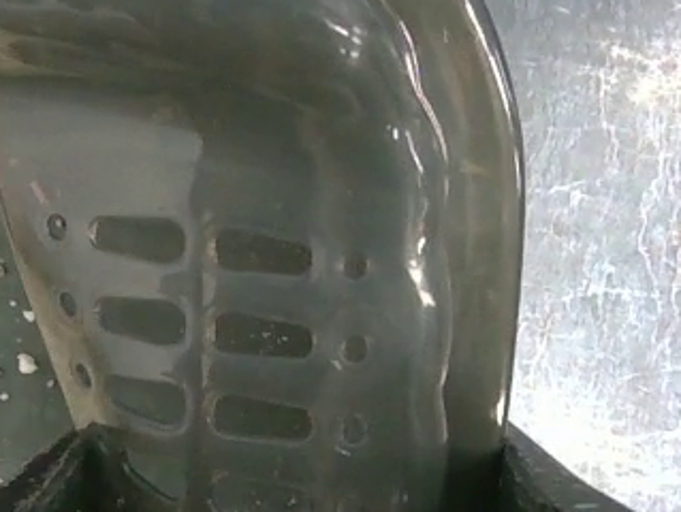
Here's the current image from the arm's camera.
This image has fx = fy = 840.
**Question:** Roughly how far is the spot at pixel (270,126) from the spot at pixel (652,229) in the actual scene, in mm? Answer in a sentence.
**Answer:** The distance of the spot at pixel (270,126) from the spot at pixel (652,229) is about 111mm.

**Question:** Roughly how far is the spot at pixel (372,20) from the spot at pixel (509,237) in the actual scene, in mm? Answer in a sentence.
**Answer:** The distance of the spot at pixel (372,20) from the spot at pixel (509,237) is about 34mm.

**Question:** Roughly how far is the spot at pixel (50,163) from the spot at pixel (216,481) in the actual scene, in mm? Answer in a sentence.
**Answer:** The distance of the spot at pixel (50,163) from the spot at pixel (216,481) is about 46mm.

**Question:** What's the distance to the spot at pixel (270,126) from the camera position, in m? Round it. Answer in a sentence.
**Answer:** From the viewpoint of this photo, the spot at pixel (270,126) is 0.10m away.

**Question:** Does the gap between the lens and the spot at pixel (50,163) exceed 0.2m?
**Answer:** no

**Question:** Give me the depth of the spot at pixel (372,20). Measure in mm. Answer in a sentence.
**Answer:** Relative to the camera, the spot at pixel (372,20) sits at a depth of 95mm.

